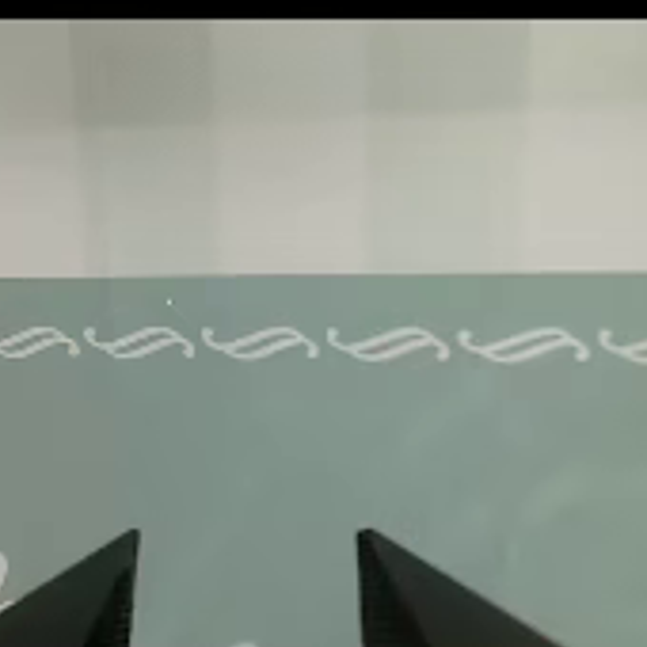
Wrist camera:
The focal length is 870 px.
depth of the point at <576, 283>
Give it in centimetres.
24.0 centimeters.
How far does the point at <629, 397> lie from the point of view of this shot in centimetres?
24.2 centimeters.
How far is the point at <207, 511> from where the picture was taken in centimetres?
26.0 centimeters.
depth from camera for the point at <336, 454>
Give it in centimetres.
25.3 centimeters.
depth from camera for the point at <374, 470>
Give it in centimetres.
25.2 centimeters.
